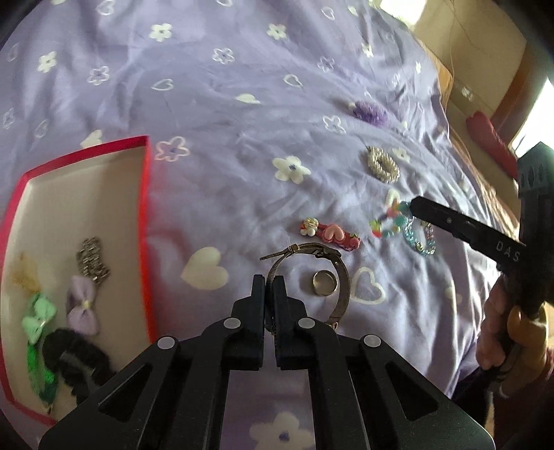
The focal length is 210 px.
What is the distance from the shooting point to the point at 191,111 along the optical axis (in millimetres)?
252

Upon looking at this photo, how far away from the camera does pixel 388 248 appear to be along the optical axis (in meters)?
0.206

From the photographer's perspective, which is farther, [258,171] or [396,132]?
[396,132]

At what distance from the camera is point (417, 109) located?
48.1cm

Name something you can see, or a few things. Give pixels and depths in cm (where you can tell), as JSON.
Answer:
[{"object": "red-rimmed box", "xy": [115, 213], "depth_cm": 17.1}, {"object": "metal watch band", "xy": [341, 273]}]

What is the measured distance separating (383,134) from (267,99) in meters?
0.231

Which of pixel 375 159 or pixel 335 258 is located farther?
pixel 375 159

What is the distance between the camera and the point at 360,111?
1.144ft

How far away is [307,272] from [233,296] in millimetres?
65

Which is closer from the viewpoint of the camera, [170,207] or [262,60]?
[170,207]

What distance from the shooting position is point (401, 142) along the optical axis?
0.358 m

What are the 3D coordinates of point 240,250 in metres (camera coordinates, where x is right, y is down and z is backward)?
(-0.022, 0.019, -0.177)

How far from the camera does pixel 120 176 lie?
0.192m

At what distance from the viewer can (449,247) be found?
0.219 m

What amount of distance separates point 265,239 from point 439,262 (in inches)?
8.96

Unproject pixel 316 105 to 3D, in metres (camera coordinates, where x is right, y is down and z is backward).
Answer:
(0.089, -0.218, -0.329)

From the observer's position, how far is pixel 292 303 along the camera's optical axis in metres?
0.094

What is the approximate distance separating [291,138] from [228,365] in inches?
10.22
